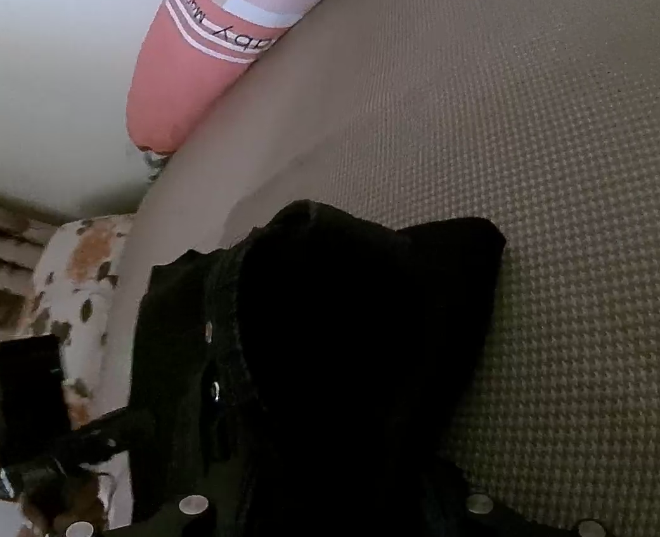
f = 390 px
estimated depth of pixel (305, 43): 329 mm
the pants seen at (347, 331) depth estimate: 95 mm
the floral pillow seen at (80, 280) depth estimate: 779 mm
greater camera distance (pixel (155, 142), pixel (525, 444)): Pixel (155, 142)
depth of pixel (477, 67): 149 mm
